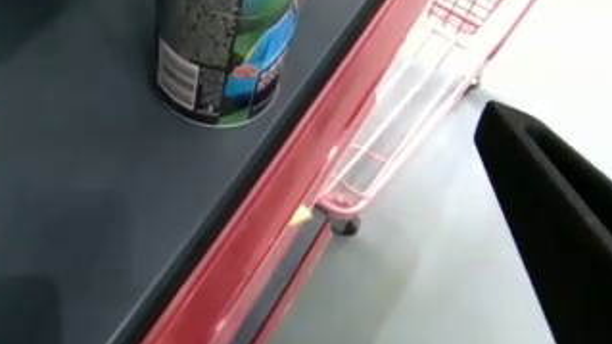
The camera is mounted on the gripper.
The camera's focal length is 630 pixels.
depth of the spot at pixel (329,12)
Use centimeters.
The depth is 37.1 centimeters.
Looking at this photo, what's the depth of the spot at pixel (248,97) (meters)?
0.300 meters, roughly.
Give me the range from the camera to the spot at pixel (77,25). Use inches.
Its depth is about 12.9 inches.
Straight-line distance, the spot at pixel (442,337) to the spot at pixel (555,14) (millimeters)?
Around 1128 millimeters, point to point.
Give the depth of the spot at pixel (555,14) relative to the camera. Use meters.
Its depth is about 2.000 meters.
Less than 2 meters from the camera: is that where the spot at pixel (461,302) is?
Yes
